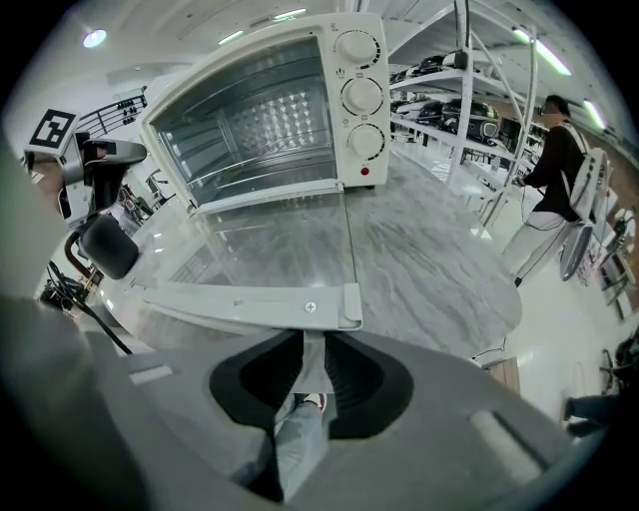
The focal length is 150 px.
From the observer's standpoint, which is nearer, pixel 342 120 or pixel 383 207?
pixel 342 120

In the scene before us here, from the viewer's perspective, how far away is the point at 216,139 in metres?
0.310

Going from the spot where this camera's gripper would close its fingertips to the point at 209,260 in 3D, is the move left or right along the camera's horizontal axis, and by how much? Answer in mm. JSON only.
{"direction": "left", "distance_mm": 163}

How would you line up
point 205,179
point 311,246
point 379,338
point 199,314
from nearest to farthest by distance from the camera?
point 379,338, point 199,314, point 311,246, point 205,179

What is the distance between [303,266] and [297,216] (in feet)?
0.334

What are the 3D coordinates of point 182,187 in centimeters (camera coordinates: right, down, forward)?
(-28.4, -13.8, 24.2)

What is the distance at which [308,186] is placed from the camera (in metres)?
0.246

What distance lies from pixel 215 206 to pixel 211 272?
0.165 m

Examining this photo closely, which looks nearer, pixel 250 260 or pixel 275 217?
pixel 250 260

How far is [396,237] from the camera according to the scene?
178 millimetres

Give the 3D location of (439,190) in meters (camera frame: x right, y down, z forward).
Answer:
(0.241, -0.122, 0.235)

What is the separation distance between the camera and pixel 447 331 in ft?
0.323

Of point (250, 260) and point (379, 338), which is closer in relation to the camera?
point (379, 338)

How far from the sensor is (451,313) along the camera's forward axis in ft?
0.351

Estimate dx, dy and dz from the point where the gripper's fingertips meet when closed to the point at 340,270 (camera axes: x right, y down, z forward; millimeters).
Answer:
(33, -33, 55)

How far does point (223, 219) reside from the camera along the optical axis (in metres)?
0.284

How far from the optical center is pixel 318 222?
221 mm

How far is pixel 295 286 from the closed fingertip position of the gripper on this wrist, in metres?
0.057

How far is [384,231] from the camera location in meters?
0.189

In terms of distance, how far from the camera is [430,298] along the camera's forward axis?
4.77 inches

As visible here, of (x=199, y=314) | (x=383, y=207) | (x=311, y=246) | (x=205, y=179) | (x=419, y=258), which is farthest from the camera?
(x=205, y=179)

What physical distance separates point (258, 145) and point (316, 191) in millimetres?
316

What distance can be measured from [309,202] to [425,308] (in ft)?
0.763

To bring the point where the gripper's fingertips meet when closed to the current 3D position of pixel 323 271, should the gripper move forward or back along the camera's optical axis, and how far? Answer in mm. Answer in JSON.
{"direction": "forward", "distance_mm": 58}

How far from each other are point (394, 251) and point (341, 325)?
117 millimetres

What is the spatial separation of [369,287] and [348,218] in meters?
0.114

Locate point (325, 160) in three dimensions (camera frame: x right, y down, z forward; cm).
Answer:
(2.5, -24.5, 36.4)
